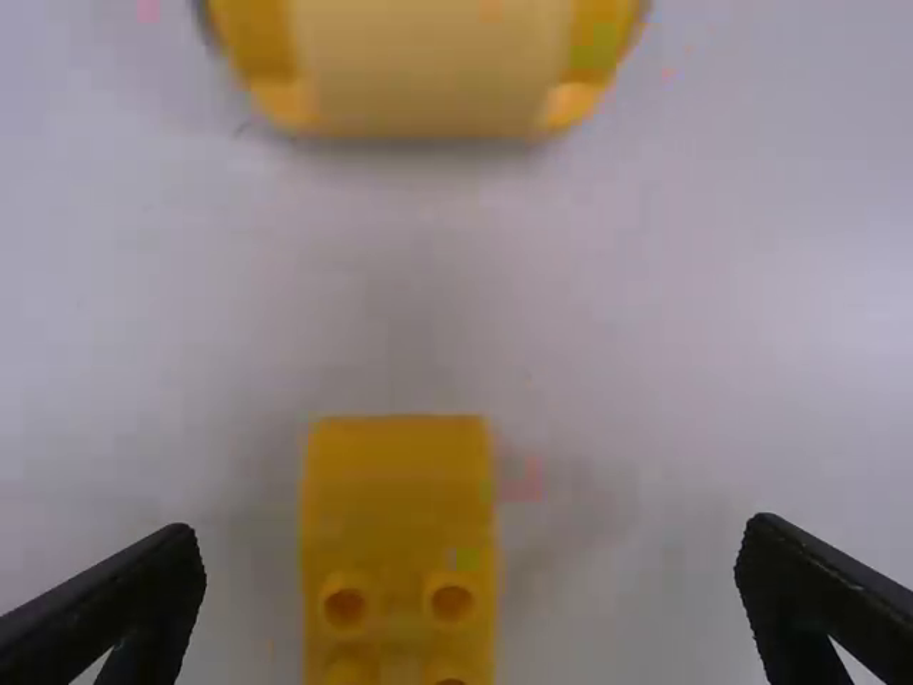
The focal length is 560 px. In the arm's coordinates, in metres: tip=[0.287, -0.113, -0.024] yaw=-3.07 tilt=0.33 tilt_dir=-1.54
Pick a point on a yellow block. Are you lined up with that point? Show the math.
Yellow block: at (403, 498)
Going straight down, the gripper lands at: (471, 550)
Offset right in the image ≈ -0.010 m
Offset up in the image ≈ 0.013 m
Image right, in the arm's axes = (cos(yaw), sin(yaw)) = (cos(-3.07), sin(-3.07)) = (-0.997, -0.072)
Image up, in the arm's axes = (-sin(yaw), cos(yaw)) = (0.072, -0.997)
Move = offset right * image right + offset up * image up = -0.010 * (-0.997, -0.072) + 0.013 * (0.072, -0.997) = (0.011, -0.012) m
Target = tip + move = (0.287, -0.113) + (0.011, -0.012) = (0.298, -0.125) m
Length of the move = sqrt(0.011^2 + (-0.012)^2) = 0.016 m
Lined up (within 0.02 m)? 0.016 < 0.02, so yes
